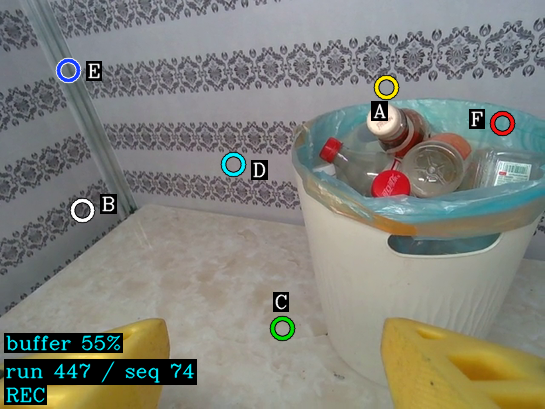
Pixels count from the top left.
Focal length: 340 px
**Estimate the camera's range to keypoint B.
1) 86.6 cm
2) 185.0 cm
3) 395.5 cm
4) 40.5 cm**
1

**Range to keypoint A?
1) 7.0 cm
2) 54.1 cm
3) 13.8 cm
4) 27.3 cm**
2

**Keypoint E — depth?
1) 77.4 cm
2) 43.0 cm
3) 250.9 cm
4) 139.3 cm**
1

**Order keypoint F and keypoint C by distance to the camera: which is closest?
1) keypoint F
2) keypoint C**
1

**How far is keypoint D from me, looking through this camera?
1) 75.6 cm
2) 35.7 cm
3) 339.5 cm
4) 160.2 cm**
1

